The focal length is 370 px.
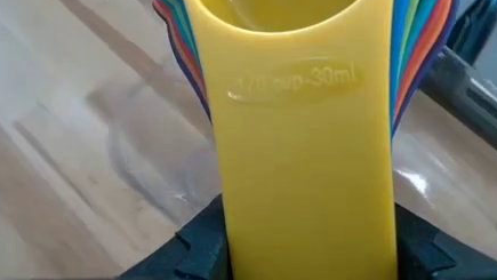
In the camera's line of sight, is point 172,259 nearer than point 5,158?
Yes

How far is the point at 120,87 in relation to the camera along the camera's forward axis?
0.284 m

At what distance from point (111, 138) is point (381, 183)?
0.239m

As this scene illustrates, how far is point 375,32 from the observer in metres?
0.070

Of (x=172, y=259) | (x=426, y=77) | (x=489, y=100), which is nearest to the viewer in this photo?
(x=172, y=259)

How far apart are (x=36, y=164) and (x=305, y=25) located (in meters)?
0.248

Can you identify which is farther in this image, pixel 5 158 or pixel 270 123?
pixel 5 158

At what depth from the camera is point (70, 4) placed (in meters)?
0.305

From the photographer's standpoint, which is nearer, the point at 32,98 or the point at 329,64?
the point at 329,64

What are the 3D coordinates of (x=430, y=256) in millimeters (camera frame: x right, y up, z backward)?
(32, -21, -64)

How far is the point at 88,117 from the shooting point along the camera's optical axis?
10.92 inches

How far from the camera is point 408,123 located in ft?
0.905

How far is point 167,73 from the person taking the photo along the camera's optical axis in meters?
0.288

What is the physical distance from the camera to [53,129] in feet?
0.901

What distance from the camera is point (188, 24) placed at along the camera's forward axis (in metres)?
0.082

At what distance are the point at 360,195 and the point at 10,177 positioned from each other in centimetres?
27.1

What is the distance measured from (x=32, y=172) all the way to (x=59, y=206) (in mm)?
32

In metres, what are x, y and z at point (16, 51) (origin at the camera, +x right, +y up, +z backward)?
(-0.181, 0.069, -0.293)

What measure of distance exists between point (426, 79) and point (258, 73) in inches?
9.78

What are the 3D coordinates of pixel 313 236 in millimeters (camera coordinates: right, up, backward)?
(13, -19, -72)

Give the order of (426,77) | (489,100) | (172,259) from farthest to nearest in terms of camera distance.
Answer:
(426,77)
(489,100)
(172,259)

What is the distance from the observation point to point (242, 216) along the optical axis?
2.90 inches

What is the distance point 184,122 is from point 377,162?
219 mm
